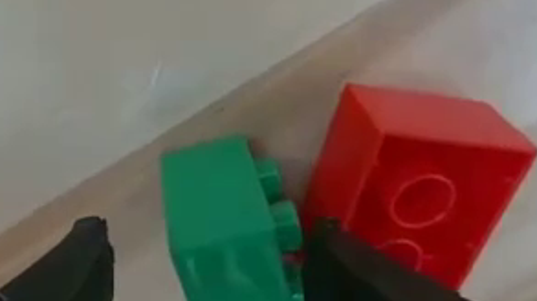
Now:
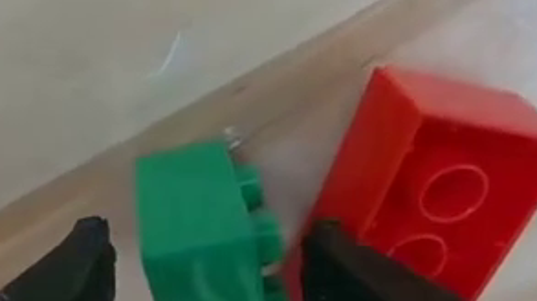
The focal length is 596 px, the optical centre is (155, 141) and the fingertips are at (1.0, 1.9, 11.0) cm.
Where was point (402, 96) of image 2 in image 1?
[365, 114]
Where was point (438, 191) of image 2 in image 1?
[408, 200]
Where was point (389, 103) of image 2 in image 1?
[355, 120]
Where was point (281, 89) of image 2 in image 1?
[260, 106]
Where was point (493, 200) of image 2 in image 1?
[461, 206]
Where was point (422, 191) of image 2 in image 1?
[392, 200]
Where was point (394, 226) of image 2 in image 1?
[369, 233]
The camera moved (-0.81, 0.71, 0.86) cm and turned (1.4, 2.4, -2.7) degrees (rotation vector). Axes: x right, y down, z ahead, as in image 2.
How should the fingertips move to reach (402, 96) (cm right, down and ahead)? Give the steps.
In image 1: (365, 114)
Lens distortion: small
Corrected for the turn = (365, 114) rotated by (-1.4, -2.4, 2.7) degrees = (338, 138)
Parallax in x = 338 - 402 = -64 px
Pixels from centre = 338 - 155 = 183 px
Depth = (focal length * move right - pixels from centre * move ahead) / parallax = (596 * (-0.81) - 183 * 0.86) / (-64) = (-482.76 - 157.38) / (-64) = -640.14 / (-64) = 10.0 cm
Right of the camera = (x - centre x) * depth / focal length = (402 - 155) * 10.0 / 596 = 4.1 cm
Down from the camera = (y - centre y) * depth / focal length = (96 - 141) * 10.0 / 596 = -0.8 cm
From the fingertips = (right, down, depth) - fingertips = (4.1, -0.8, 10.0) - (1.0, 1.9, 11.0) = (3.1, -2.7, -1.0) cm
Would closing now pinch that exact spot? no
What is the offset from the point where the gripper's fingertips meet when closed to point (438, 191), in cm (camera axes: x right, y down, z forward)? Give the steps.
In image 1: (408, 200)
Lens distortion: small
Corrected for the turn = (408, 200) rotated by (-1.4, -2.4, 2.7) degrees = (376, 225)
Parallax in x = 376 - 438 = -62 px
Pixels from centre = 376 - 155 = 221 px
Depth = (focal length * move right - pixels from centre * move ahead) / parallax = (596 * (-0.81) - 221 * 0.86) / (-62) = (-482.76 - 190.06) / (-62) = -672.82 / (-62) = 10.9 cm
Right of the camera = (x - centre x) * depth / focal length = (438 - 155) * 10.9 / 596 = 5.2 cm
Down from the camera = (y - centre y) * depth / focal length = (191 - 141) * 10.9 / 596 = 0.9 cm
From the fingertips = (right, down, depth) - fingertips = (5.2, 0.9, 10.9) - (1.0, 1.9, 11.0) = (4.2, -1.0, -0.1) cm
Would closing now pinch that exact spot? maybe
